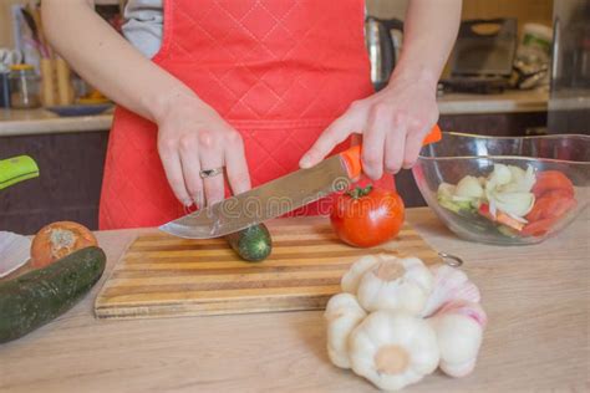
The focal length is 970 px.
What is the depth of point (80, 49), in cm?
106.9
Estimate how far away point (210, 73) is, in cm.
111.9
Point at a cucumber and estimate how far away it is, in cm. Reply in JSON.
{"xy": [252, 243], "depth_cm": 94.3}
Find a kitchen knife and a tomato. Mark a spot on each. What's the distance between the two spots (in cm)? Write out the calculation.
Kitchen knife: pixel (274, 198), depth ~ 95.6 cm
Tomato: pixel (367, 217), depth ~ 97.4 cm
Offset in the image plane ~ 9.6 cm
Depth offset = 97.4 - 95.6 = 1.8 cm
Total distance = sqrt(offset in the image plane**2 + depth offset**2) = sqrt(9.6**2 + 1.8**2) = 9.8 cm
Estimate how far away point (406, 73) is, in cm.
106.2
